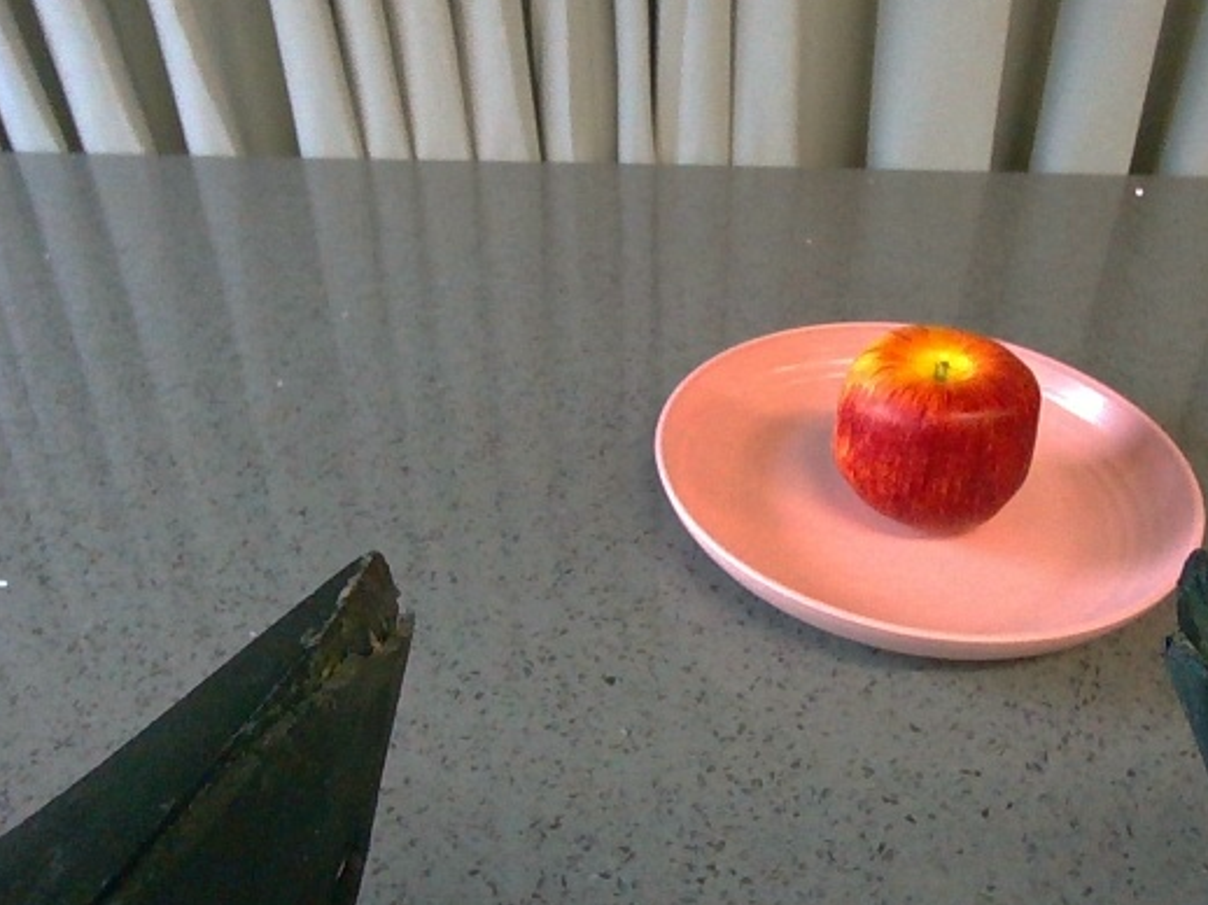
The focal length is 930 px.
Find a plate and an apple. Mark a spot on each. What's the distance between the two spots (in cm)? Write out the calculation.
Plate: at (1094, 537), depth: about 33.4 cm
Apple: at (938, 404), depth: about 30.4 cm
Difference in the image plane: about 8.1 cm
Depth difference = 33.4 - 30.4 = 3.0 cm
Distance = sqrt(difference in the image plane^2 + depth difference^2) = sqrt(8.1^2 + 3.0^2) = 8.6 cm
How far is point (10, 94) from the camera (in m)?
0.735
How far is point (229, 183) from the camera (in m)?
0.704
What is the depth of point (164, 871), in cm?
6.1
